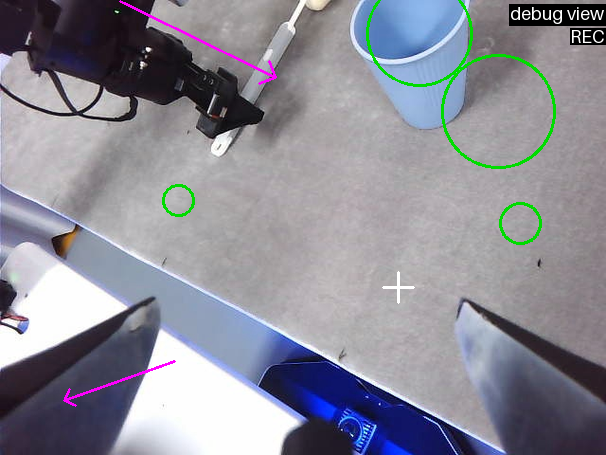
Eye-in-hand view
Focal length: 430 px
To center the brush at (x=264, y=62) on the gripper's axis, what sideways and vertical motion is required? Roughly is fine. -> 50 millimetres to the left, 70 millimetres up
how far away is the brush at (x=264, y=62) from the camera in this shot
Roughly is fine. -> 476 millimetres
